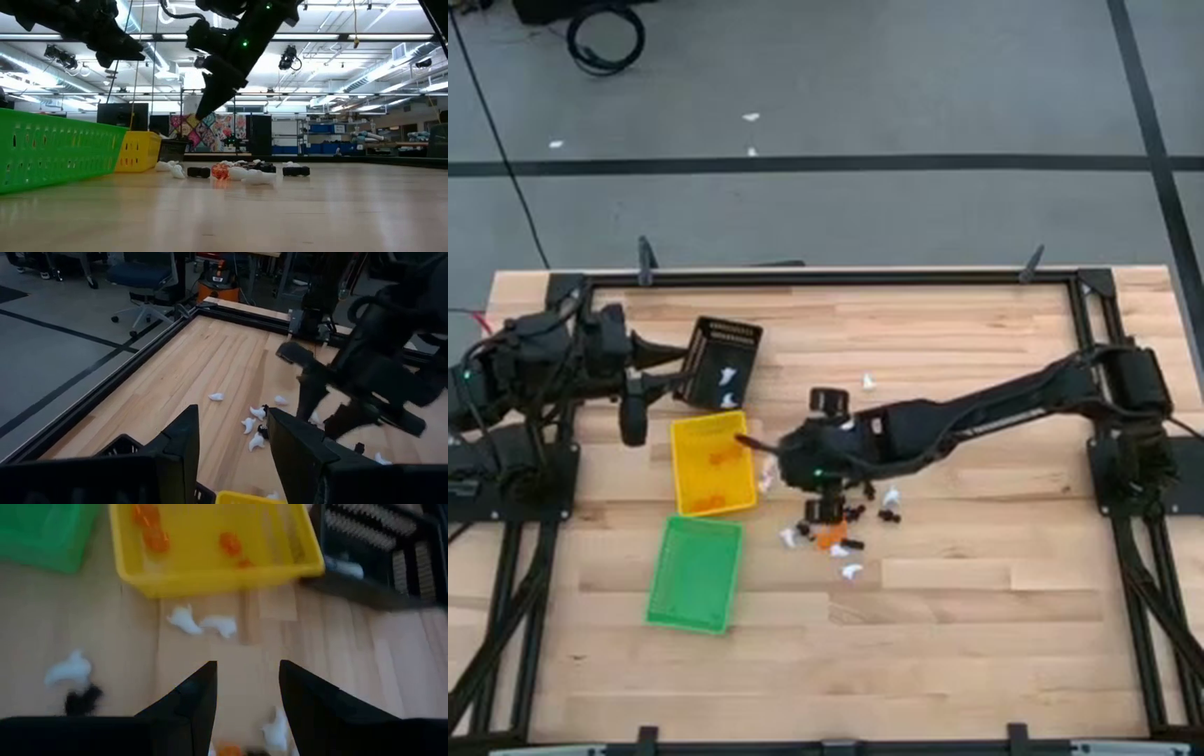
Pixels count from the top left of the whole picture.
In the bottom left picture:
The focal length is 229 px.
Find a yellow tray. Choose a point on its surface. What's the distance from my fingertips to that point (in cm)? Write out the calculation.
Where the fingertips would meet: pixel (247, 669), depth ≈ 10.9 cm
Yellow tray: pixel (224, 577), depth ≈ 16.0 cm
Forward = object depth - fingertip depth = 16.0 - 10.9 = 5.1 cm
Right of the fingertips ≈ -1.1 cm
Down from the fingertips ≈ -5.6 cm
Distance = √(forward² + right² + down²) = √(5.1² + (-1.1)² + (-5.6)²) = 7.7 cm
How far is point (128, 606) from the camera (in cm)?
18.6
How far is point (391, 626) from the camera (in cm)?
27.0
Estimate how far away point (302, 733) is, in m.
0.080
